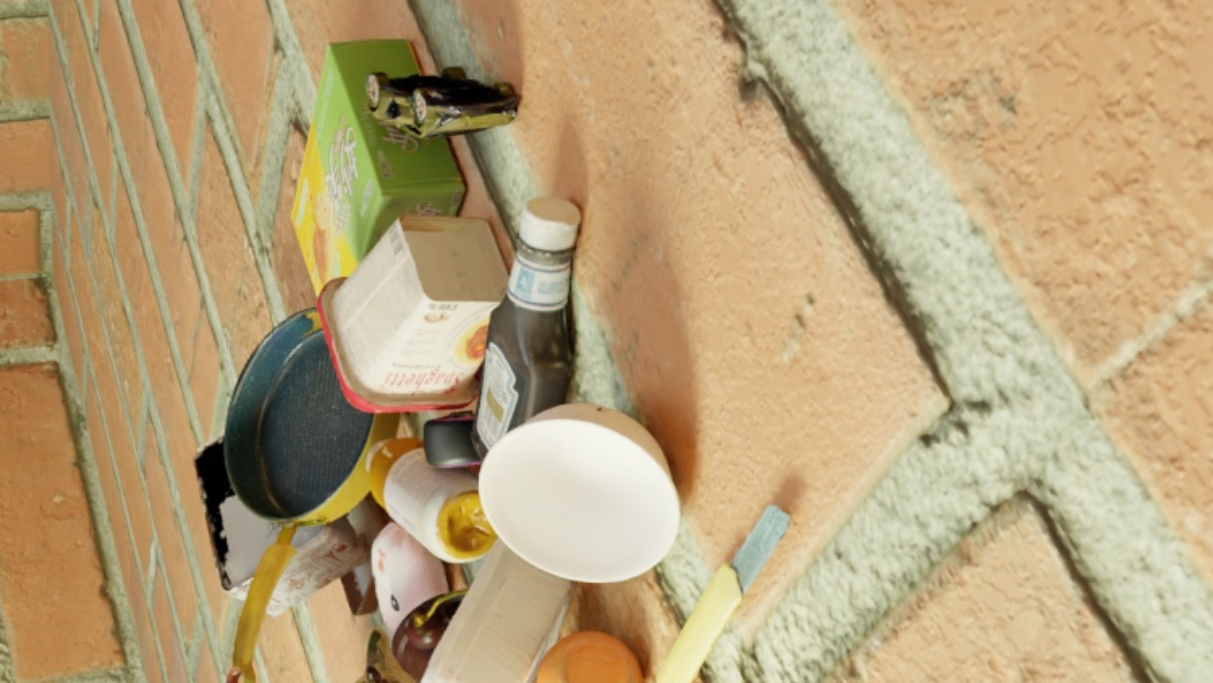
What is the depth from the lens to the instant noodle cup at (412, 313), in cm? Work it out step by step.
Opposite edges: (412, 215), (412, 412)
Actual span across the line of sight: about 14.2 cm
Span in the image = 412 - 215 = 197 px
Focal length: about 1480 px
Depth = focal length * actual span / span in the image = 1480 * 14.2 / 197 = 106.7 cm
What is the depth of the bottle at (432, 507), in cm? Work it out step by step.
Opposite edges: (376, 451), (492, 547)
Actual span across the line of sight: about 11.9 cm
Span in the image = sqrt((492 - 376)^2 + (547 - 451)^2) = 151 px
Depth = focal length * actual span / span in the image = 1480 * 11.9 / 151 = 116.6 cm
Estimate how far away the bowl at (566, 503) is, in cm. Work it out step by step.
Opposite edges: (478, 492), (677, 492)
Actual span across the line of sight: about 11.7 cm
Span in the image = 677 - 478 = 199 px
Depth = focal length * actual span / span in the image = 1480 * 11.7 / 199 = 87.0 cm
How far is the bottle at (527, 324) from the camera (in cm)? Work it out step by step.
Opposite edges: (532, 198), (494, 446)
Actual span across the line of sight: about 16.4 cm
Span in the image = sqrt((532 - 494)^2 + (446 - 198)^2) = 251 px
Depth = focal length * actual span / span in the image = 1480 * 16.4 / 251 = 96.7 cm
